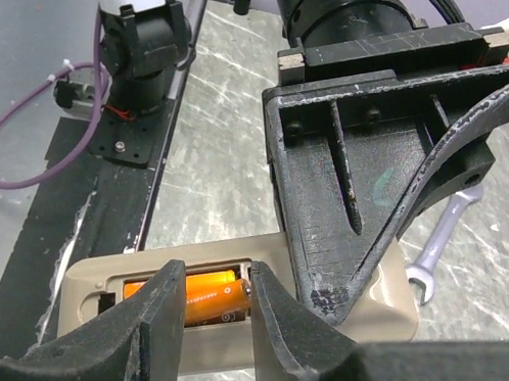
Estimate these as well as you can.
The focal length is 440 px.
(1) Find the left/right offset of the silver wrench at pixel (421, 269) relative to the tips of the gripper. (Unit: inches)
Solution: 8.9 to the right
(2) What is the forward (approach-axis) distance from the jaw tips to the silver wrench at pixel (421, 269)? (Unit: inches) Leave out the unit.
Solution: 8.1
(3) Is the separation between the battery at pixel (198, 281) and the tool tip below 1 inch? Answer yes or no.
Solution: yes
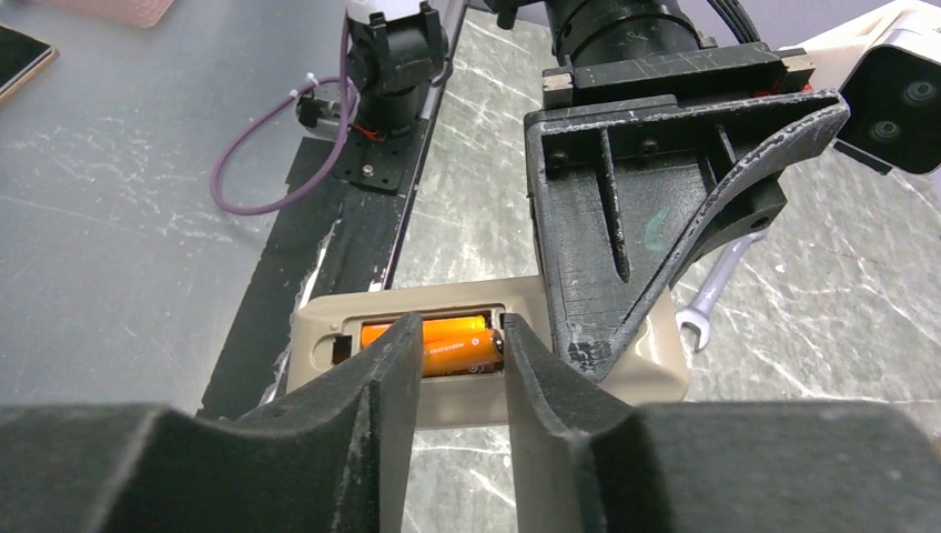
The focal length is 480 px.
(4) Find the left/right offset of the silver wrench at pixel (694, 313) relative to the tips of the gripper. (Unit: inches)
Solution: 9.2 to the right
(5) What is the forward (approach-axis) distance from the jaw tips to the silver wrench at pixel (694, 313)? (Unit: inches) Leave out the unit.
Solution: 8.2
